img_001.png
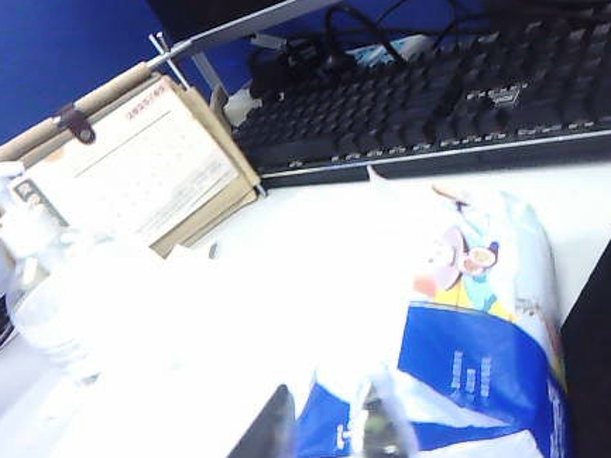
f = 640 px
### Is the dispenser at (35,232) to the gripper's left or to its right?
left

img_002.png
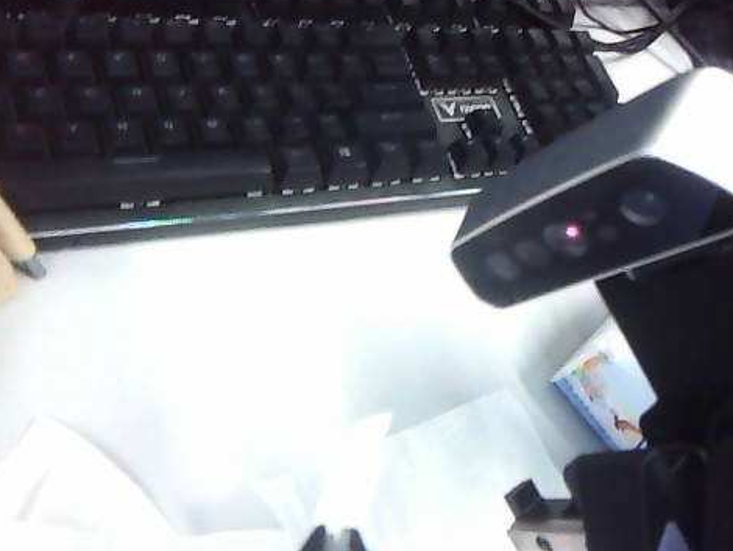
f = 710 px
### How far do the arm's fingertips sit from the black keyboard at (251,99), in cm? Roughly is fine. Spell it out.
twenty-seven centimetres

